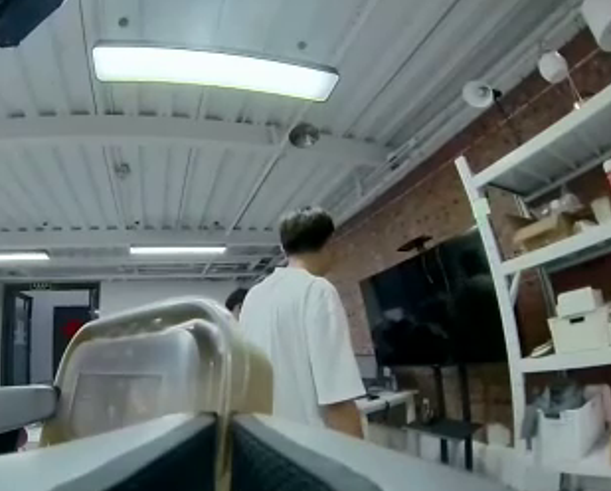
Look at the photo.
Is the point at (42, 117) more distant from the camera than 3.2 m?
no

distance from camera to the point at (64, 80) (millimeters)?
1292 mm

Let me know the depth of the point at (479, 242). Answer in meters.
1.564 m

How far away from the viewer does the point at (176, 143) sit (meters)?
1.871 m

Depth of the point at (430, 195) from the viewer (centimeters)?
234.4 cm

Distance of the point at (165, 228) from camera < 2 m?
no

